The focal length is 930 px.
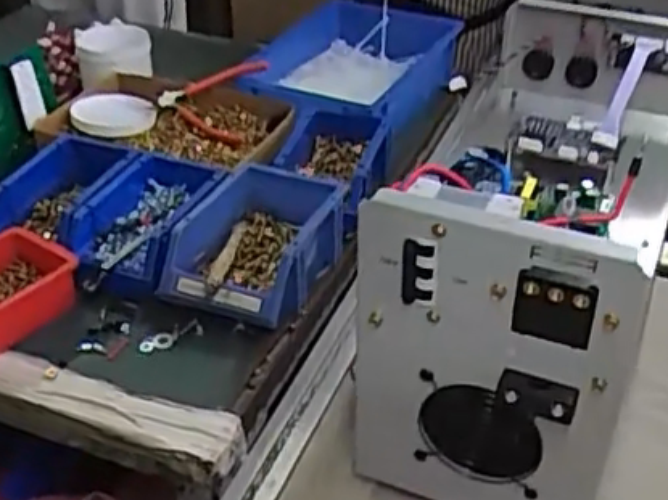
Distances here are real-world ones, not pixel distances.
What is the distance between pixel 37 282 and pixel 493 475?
0.459 meters

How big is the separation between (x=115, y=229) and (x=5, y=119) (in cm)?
24.5

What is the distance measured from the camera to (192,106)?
1100 millimetres

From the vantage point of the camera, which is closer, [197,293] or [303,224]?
[197,293]

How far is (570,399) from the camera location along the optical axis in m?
0.600

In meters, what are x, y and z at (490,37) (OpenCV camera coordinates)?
(0.240, -0.327, 1.421)

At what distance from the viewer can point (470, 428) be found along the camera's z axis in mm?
653

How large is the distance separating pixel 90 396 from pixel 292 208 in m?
0.283

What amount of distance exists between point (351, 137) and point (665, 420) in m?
0.460

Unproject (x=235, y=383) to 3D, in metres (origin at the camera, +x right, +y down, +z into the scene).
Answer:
(-0.087, 0.117, 0.817)

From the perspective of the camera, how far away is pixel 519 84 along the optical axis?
88.0 centimetres

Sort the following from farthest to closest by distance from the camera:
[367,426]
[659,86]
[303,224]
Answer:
[303,224], [659,86], [367,426]

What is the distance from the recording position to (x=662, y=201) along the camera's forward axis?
2.594ft

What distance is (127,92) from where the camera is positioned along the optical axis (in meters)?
1.163

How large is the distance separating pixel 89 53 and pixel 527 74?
2.009ft

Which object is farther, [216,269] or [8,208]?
[8,208]

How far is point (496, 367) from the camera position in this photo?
2.011 feet

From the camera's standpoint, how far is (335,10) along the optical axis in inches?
54.41

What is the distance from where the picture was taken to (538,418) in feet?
2.009

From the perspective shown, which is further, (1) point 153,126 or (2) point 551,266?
(1) point 153,126

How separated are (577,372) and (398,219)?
148 millimetres

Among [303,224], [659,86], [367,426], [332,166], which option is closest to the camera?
[367,426]

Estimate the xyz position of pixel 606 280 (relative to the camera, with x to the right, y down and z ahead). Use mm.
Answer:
(159, 18, 545)
